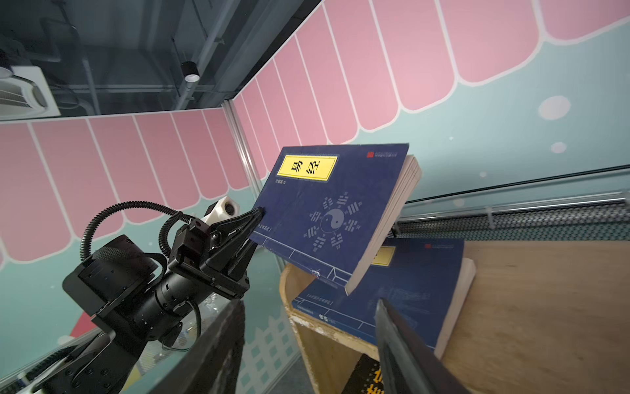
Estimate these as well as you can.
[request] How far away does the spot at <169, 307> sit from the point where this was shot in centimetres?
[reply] It's roughly 26.3 cm from the lens.
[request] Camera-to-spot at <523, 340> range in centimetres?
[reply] Roughly 15.9 cm from the viewpoint.
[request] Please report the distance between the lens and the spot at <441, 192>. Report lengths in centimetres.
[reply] Maybe 44.7 cm.
